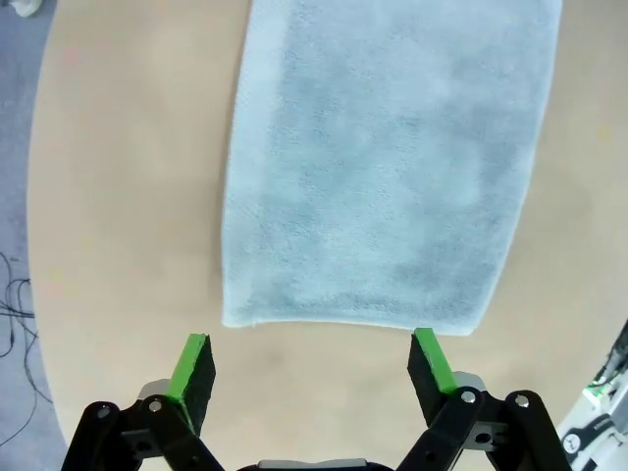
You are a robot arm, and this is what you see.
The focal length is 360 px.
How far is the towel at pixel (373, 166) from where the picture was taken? 19.2 cm
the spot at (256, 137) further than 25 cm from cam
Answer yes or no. no
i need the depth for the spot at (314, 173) 18.8 cm
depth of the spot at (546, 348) 28.2 cm
